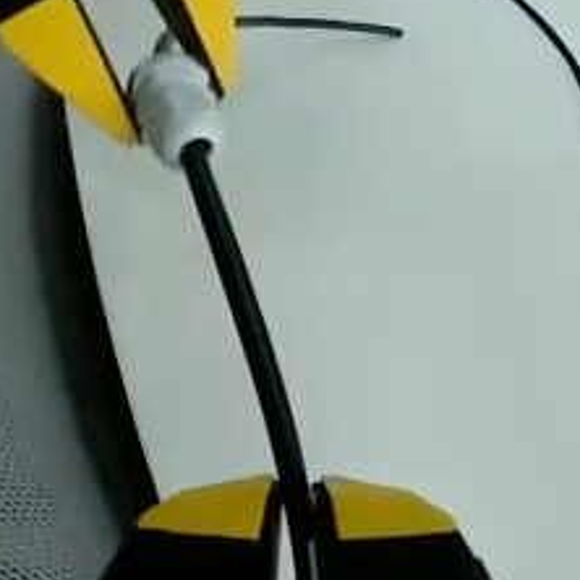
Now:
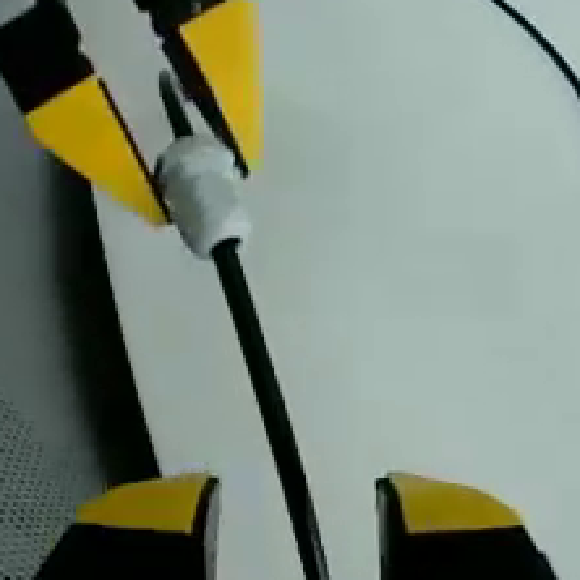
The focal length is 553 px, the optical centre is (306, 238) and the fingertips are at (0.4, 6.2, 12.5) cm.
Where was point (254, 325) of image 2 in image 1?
[229, 241]
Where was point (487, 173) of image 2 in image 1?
[477, 139]
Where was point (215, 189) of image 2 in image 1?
[185, 96]
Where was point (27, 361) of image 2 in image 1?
[13, 344]
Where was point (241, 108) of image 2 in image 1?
[217, 28]
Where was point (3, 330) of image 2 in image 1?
out of view
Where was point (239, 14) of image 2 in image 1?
out of view
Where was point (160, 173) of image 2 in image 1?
[132, 90]
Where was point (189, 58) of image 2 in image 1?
out of view
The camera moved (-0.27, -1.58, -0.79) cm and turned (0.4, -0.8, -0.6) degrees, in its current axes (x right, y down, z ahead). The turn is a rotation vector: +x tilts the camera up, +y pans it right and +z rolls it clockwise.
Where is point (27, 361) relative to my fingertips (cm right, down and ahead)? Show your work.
Match in image 1: (13, 344)
Lens distortion: too large to triangulate
Estimated depth ≈ 22.5 cm
Right of the camera ≈ -12.7 cm
Down from the camera ≈ 5.6 cm
From the fingertips = (right, down, depth) − fingertips = (-12.7, 5.6, 22.5) − (0.4, 6.2, 12.5) = (-13.1, -0.6, 10.0) cm
Between the fingers? no
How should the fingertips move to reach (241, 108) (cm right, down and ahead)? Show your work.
Match in image 1: (217, 28)
Lens distortion: too large to triangulate
Estimated depth ≈ 14.1 cm
Right of the camera = (x − centre x) × depth / focal length = (241 − 306) × 14.1 / 553 = -1.7 cm
Down from the camera = (y − centre y) × depth / focal length = (108 − 238) × 14.1 / 553 = -3.3 cm
From the fingertips = (right, down, depth) − fingertips = (-1.7, -3.3, 14.1) − (0.4, 6.2, 12.5) = (-2.1, -9.5, 1.6) cm
Between the fingers? no
